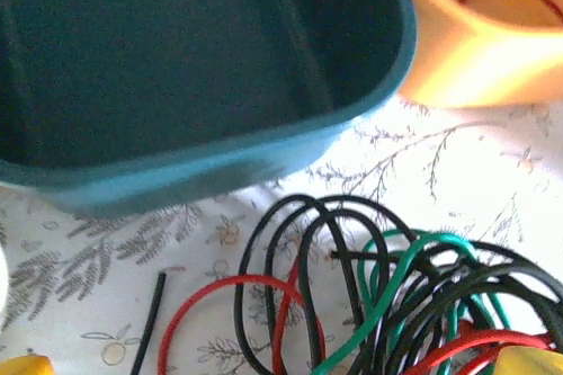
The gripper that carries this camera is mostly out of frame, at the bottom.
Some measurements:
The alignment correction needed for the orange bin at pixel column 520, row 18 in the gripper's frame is 0.141m to the right and 0.064m up.
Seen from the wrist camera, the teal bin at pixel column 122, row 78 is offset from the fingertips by 0.068m to the left.
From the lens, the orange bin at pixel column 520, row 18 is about 0.244m away.
